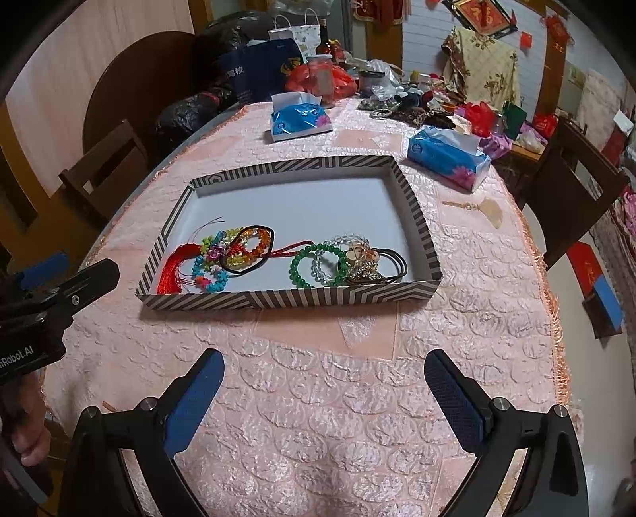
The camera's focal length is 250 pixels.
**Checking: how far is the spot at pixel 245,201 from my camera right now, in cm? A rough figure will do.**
34

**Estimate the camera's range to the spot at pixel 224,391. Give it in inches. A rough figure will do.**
8

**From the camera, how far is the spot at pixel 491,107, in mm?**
1023

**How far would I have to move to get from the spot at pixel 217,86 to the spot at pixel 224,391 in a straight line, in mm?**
1302

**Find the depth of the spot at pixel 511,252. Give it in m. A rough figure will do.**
0.25

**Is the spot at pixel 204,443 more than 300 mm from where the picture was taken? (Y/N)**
N.

